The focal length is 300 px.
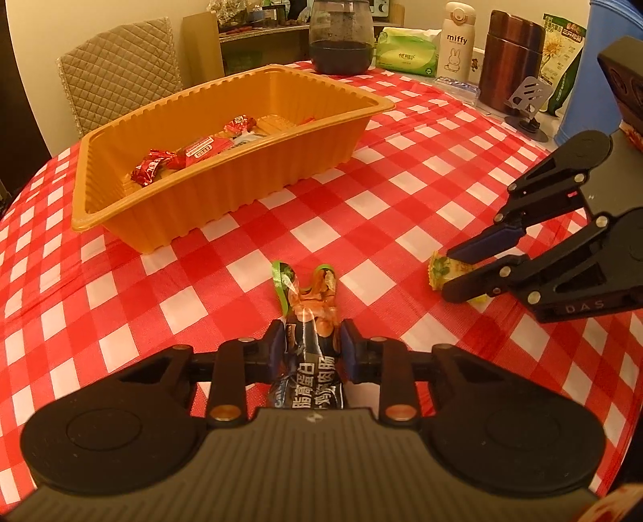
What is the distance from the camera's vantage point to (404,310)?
18.3cm

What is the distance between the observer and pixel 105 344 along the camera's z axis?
164 millimetres

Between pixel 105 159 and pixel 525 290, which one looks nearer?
pixel 525 290

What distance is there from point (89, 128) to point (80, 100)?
0.115 meters

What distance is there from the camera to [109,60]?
0.686 meters

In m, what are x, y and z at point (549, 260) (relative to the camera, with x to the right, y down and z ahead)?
(0.117, 0.003, 0.115)

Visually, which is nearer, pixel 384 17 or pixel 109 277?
pixel 109 277

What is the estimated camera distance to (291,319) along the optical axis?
0.489ft

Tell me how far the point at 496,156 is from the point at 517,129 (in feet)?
0.508

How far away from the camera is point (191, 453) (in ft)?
0.148

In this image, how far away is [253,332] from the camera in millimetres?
175

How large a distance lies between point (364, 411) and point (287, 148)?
7.80 inches

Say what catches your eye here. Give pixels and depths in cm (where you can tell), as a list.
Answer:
- white Miffy bottle (456, 44): 41.9 cm
- phone stand (527, 105): 34.8 cm
- long sausage snack packet (308, 317): 14.6 cm
- dark glass jar (340, 40)
- tissue pack (406, 52): 52.6 cm
- copper canister (508, 60): 36.3 cm

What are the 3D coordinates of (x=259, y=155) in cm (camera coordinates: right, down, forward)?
(-3.9, -7.1, 20.7)

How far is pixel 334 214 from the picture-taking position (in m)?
0.241

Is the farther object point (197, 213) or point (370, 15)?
point (370, 15)

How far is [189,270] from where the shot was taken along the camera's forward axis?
20.6 cm

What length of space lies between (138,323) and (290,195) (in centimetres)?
16.1
